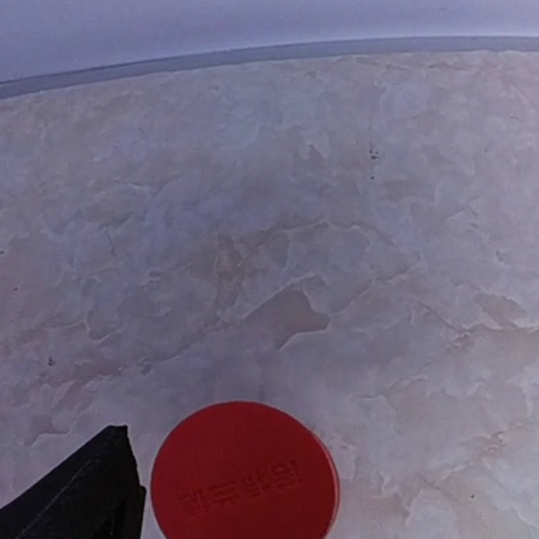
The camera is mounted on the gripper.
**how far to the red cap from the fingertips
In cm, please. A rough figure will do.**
Around 4 cm.

